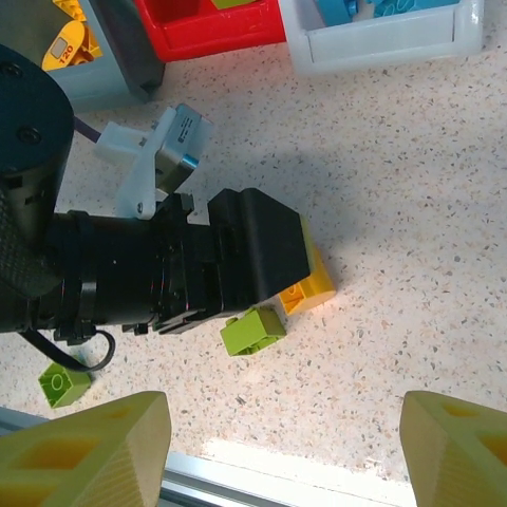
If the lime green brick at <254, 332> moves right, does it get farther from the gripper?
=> No
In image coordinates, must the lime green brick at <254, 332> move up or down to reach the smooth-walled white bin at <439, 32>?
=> Up
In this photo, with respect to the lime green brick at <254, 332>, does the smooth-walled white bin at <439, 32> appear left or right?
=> Right
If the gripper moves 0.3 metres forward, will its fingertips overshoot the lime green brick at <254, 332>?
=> Yes
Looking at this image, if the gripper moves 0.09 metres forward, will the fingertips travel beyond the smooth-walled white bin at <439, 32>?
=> No
